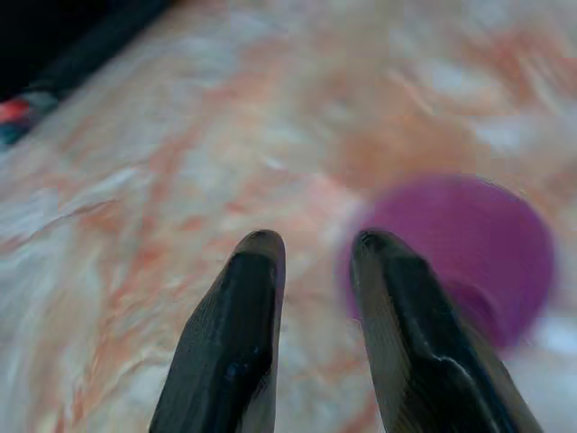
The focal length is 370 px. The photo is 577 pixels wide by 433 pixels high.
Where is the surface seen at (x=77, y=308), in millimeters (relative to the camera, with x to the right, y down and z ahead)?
(-203, 86, 343)

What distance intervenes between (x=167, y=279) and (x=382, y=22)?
0.331 meters

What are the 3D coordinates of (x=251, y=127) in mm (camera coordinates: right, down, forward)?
(-43, -91, 377)

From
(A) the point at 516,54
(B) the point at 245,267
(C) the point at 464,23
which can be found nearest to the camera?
(B) the point at 245,267

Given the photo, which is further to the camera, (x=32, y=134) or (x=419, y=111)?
(x=32, y=134)

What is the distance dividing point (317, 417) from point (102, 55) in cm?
93.4

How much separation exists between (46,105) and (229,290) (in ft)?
3.329

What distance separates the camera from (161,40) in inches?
32.46

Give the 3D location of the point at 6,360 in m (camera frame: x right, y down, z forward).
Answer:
(-0.273, 0.137, 0.348)

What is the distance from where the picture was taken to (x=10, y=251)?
1.530ft

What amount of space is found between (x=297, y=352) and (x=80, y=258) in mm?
280

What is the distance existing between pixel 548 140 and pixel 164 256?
305 mm

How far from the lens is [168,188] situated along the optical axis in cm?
38.4

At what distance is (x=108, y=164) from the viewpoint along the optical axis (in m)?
0.475

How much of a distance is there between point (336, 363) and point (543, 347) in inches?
4.07

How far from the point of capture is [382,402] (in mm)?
80

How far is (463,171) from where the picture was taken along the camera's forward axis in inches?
9.57

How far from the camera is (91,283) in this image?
1.160ft

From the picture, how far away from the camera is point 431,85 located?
0.986ft

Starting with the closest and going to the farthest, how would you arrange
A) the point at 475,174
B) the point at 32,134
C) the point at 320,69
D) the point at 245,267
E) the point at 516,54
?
the point at 245,267
the point at 475,174
the point at 516,54
the point at 320,69
the point at 32,134

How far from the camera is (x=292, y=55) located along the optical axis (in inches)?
16.48

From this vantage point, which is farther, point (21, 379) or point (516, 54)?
point (21, 379)

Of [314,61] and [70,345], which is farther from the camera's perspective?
[314,61]
